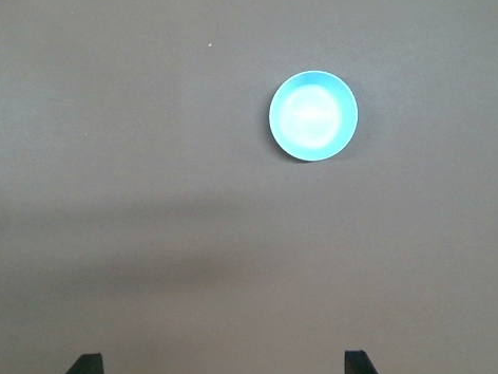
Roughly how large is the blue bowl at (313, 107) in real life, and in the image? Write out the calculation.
Real size ≈ 12.3 cm
Edges: (313, 71), (313, 160)
Apparent size = 160 − 71 = 89 px
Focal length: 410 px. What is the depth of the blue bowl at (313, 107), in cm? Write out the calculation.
Distance = focal length × real size ÷ apparent size = 410 × 12.3 ÷ 89 = 56.7 cm
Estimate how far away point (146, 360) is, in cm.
67.0
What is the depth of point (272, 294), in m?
0.643
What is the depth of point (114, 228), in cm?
63.4
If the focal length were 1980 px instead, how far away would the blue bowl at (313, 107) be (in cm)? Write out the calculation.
Distance = focal length × real size ÷ apparent size = 1980 × 12.3 ÷ 89 = 273.6 cm
